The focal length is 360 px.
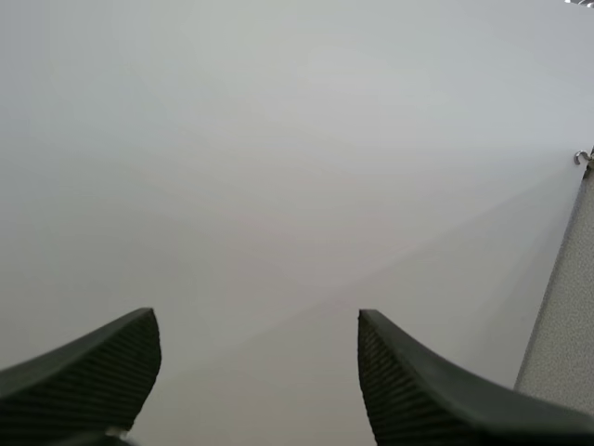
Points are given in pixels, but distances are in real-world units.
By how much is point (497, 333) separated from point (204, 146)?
43.2cm

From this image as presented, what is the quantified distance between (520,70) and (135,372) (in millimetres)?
459

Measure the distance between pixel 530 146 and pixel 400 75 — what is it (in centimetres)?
17.9

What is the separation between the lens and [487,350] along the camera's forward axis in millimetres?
474

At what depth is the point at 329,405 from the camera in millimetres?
459

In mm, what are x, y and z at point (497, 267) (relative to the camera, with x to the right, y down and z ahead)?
(248, 50, 446)

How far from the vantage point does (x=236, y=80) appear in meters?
0.351

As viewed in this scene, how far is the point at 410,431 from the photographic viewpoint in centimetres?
7.3

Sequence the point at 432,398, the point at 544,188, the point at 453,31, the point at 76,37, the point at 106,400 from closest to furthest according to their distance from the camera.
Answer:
the point at 432,398, the point at 106,400, the point at 76,37, the point at 453,31, the point at 544,188

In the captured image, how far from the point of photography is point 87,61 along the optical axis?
33.1 cm

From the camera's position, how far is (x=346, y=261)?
41.4 cm

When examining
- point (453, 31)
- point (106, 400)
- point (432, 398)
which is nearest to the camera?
point (432, 398)

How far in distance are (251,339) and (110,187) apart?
0.227 metres

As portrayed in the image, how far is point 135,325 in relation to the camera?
0.102m

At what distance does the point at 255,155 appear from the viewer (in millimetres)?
371

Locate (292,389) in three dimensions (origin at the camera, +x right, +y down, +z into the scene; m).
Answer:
(-0.008, 0.203, 0.446)

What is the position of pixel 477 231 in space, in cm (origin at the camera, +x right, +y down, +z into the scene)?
(21.4, 0.6, 42.9)

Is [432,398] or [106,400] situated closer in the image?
[432,398]

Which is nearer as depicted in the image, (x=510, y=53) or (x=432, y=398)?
(x=432, y=398)

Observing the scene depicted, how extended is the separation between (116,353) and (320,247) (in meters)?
0.321

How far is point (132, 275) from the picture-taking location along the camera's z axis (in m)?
0.385

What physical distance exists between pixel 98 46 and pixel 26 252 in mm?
217

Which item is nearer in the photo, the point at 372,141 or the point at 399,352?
the point at 399,352
